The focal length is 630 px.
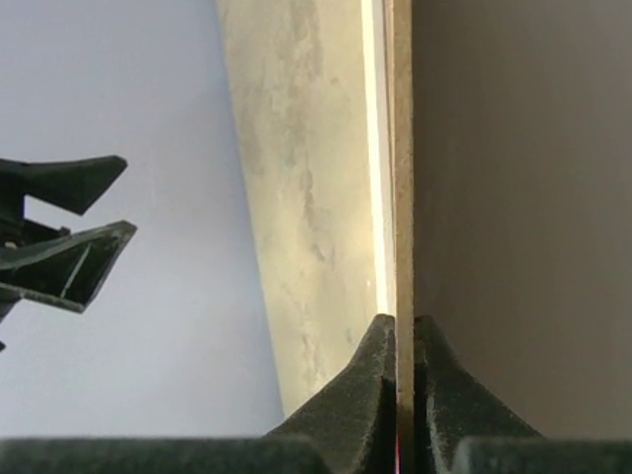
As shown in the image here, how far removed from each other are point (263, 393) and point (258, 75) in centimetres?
44.7

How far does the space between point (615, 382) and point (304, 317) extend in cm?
47.5

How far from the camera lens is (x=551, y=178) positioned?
26.1 cm

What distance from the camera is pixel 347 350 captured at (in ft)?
1.865

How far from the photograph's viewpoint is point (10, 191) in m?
0.586

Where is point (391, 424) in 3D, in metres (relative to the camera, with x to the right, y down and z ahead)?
(0.010, 0.025, 0.082)

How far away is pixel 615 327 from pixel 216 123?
0.771 meters

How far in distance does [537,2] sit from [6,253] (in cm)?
42.5

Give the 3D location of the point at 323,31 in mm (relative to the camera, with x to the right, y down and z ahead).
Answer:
(8, -165, 514)

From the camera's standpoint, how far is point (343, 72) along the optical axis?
48.4 centimetres

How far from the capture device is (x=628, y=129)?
219 mm

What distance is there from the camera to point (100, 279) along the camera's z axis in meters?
0.538

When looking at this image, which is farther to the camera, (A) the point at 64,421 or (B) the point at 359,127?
(A) the point at 64,421

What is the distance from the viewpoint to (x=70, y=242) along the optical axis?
0.520 metres

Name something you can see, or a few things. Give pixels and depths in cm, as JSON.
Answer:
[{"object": "edge-on sheet", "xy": [402, 338], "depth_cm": 10.9}]

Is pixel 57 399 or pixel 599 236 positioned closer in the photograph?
pixel 599 236

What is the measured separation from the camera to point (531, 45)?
261 mm

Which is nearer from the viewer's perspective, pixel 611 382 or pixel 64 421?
pixel 611 382
